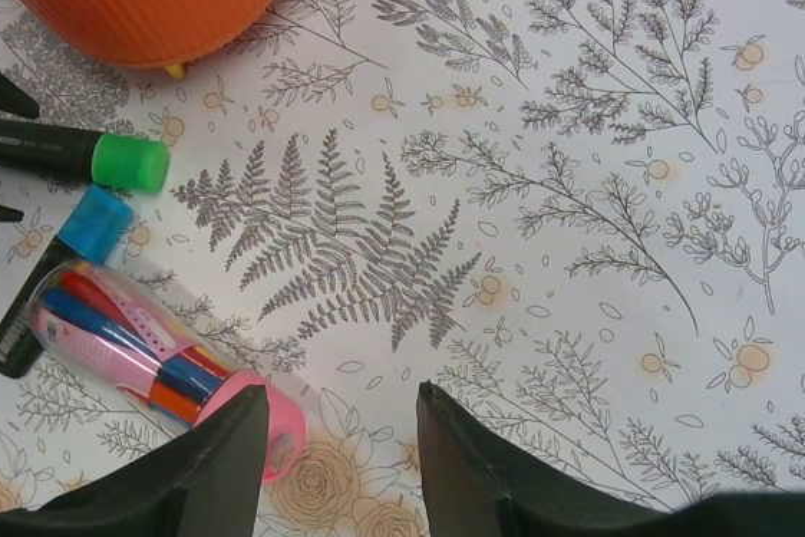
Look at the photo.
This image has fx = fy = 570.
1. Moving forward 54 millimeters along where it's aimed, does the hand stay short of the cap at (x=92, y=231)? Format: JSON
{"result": true}
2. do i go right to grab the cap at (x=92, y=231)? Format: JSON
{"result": false}
